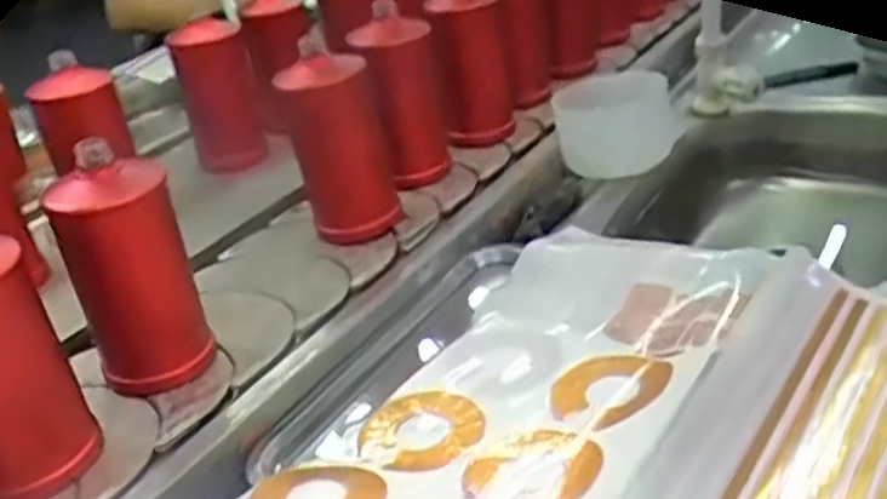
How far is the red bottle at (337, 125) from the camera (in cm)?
87.5
